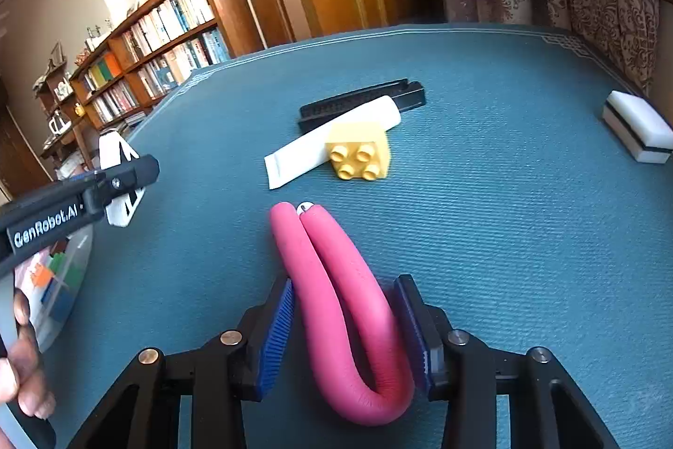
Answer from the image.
A rope from the camera is just long enough to reach the white tube. Would it reach the bent pink foam roller too? Answer: yes
Reading the picture as a north-up map, is the white tube further south than the bent pink foam roller? Answer: no
